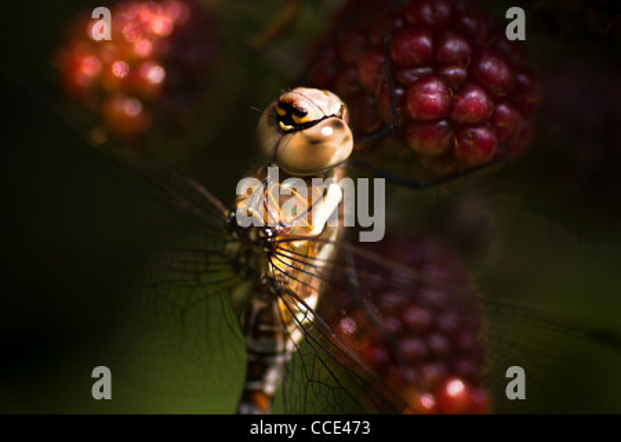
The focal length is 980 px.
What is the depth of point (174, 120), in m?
0.10
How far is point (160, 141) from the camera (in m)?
0.10
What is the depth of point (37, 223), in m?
0.11
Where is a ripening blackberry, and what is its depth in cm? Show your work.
Pixel: (416, 325)
Edge pixels: (367, 243), (468, 412)
Apparent size = sqrt((468 - 367)^2 + (412 - 243)^2) = 197 px
Physical size: about 1.8 cm
Depth = focal length * physical size / apparent size = 980 * 1.8 / 197 = 9.0 cm
